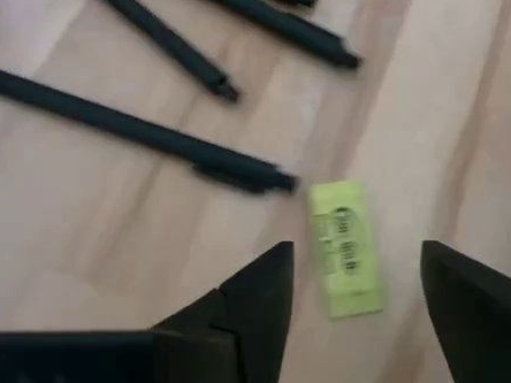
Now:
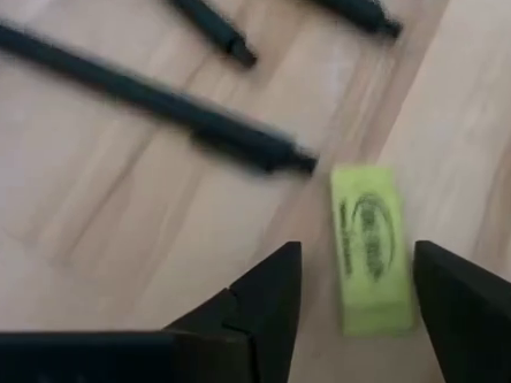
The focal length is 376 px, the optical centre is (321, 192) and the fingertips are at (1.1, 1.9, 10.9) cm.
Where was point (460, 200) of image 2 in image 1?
[416, 203]
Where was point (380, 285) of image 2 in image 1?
[355, 278]
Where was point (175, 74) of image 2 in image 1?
[172, 112]
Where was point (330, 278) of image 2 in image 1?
[314, 274]
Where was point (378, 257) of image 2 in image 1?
[352, 254]
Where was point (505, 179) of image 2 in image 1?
[451, 184]
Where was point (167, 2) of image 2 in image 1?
[157, 47]
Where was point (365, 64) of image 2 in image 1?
[332, 92]
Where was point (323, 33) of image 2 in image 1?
[296, 66]
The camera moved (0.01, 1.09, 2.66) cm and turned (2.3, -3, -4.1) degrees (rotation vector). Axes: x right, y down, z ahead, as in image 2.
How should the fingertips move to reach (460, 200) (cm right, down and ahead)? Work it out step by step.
Same point in image 1: (416, 203)
Lens distortion: small
Corrected for the turn = (416, 203) rotated by (-2.3, 3, 4.1) degrees = (436, 226)
Parallax in y = 226 - 200 = 26 px
Pixels from centre = 226 - 192 = 34 px
Depth = (focal length × move down - pixels from centre × move ahead) / parallax = (376 × 1.09 - 34 × 2.66) / 26 = (409.84 - 90.44) / 26 = 319.4 / 26 = 12.3 cm
Right of the camera = (x - centre x) × depth / focal length = (460 - 321) × 12.3 / 376 = 4.5 cm
Down from the camera = (y - centre y) × depth / focal length = (200 - 192) × 12.3 / 376 = 0.3 cm
From the fingertips = (right, down, depth) - fingertips = (4.5, 0.3, 12.3) - (1.1, 1.9, 10.9) = (3.4, -1.6, 1.4) cm
Is that point where the fingertips would close? no
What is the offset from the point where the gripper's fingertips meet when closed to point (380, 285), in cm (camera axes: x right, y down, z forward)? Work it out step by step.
Same point in image 1: (355, 278)
Lens distortion: small, but there's too little parallax to triangulate reliably
Depth by eye ≈ 10.8 cm
Right of the camera = (x - centre x) × depth / focal length = (380 - 321) × 10.8 / 376 = 1.7 cm
Down from the camera = (y - centre y) × depth / focal length = (285 - 192) × 10.8 / 376 = 2.7 cm
From the fingertips = (right, down, depth) - fingertips = (1.7, 2.7, 10.8) - (1.1, 1.9, 10.9) = (0.6, 0.8, -0.1) cm
Is that point where the fingertips would close? yes
